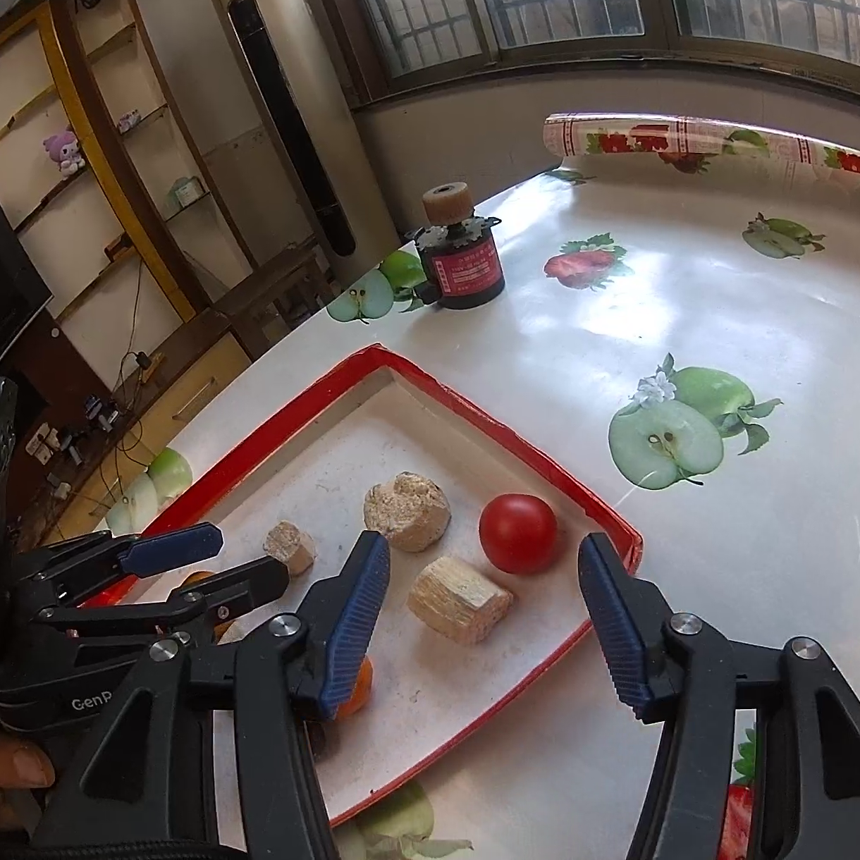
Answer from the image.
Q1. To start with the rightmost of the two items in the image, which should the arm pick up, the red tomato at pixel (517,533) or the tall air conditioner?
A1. the red tomato

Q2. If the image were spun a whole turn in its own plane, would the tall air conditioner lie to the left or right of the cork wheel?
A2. left

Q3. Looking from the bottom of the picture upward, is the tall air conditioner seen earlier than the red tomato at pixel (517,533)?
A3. no

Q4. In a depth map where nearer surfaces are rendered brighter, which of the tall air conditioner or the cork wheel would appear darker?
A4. the tall air conditioner

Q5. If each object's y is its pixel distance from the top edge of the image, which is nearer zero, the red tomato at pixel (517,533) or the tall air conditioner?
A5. the tall air conditioner

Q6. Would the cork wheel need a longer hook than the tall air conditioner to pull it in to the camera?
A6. no

